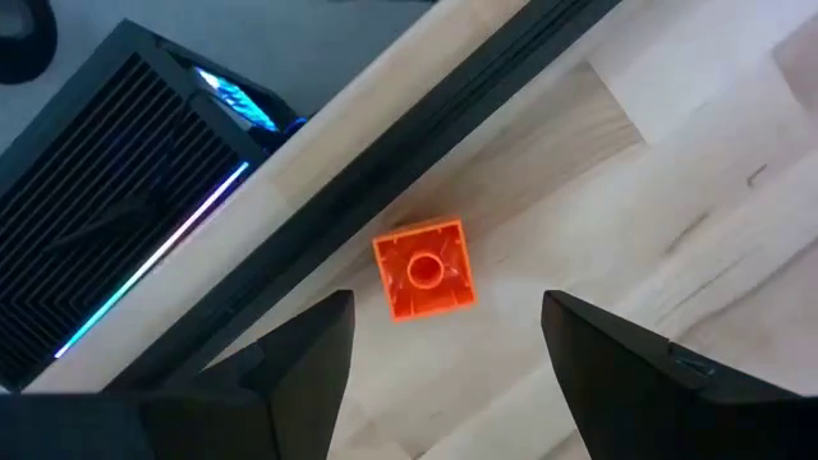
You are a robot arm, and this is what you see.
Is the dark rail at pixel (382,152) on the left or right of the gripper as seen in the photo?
left
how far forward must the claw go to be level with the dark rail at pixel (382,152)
5.0 centimetres
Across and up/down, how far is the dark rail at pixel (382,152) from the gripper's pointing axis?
left 2.1 centimetres, up 3.2 centimetres
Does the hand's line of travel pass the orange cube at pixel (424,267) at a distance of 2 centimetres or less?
yes
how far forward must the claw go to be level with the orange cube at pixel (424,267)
4.1 centimetres
